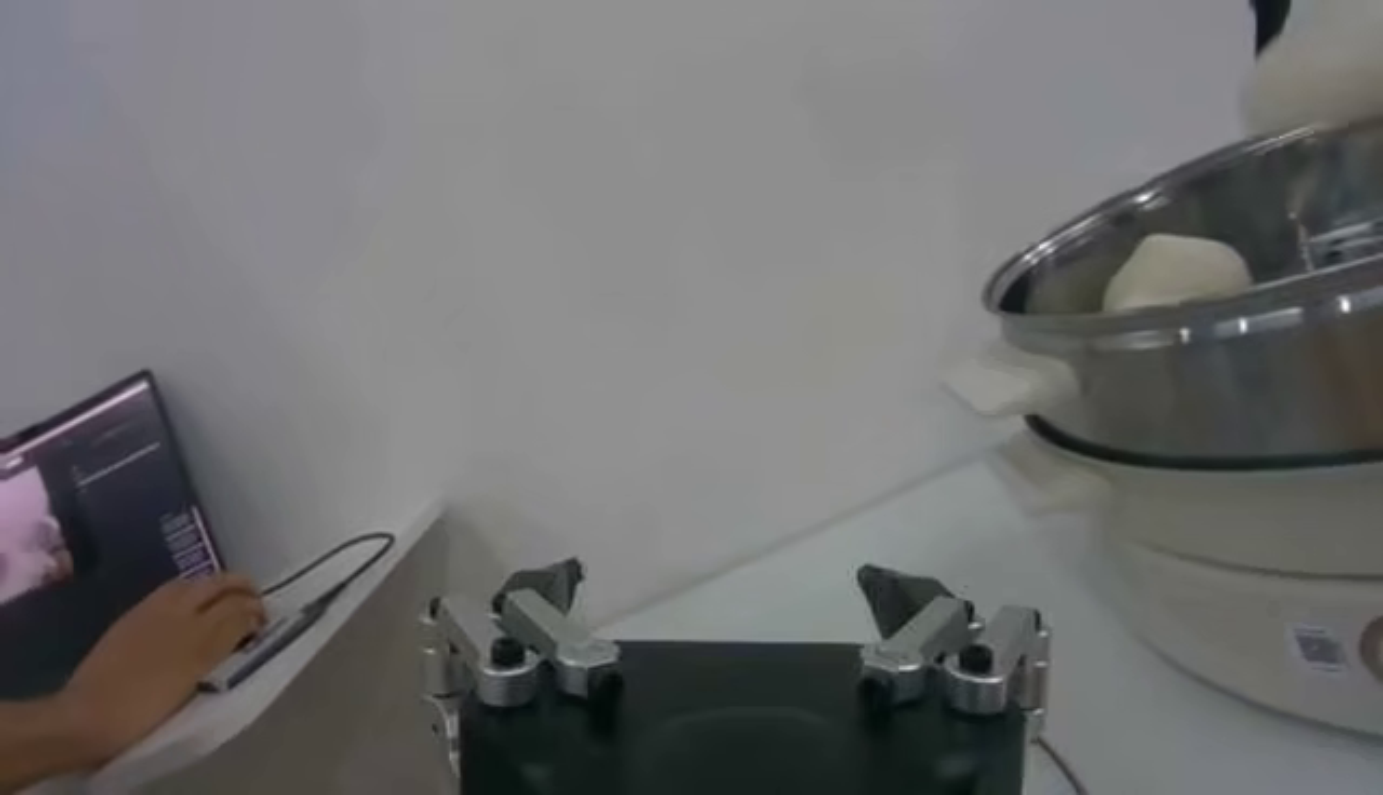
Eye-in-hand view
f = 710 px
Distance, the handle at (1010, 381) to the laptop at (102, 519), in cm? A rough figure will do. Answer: 86 cm.
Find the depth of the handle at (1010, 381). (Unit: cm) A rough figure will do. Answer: 36 cm.
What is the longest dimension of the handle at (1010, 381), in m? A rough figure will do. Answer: 0.07 m.
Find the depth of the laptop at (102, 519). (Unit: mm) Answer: 720 mm.
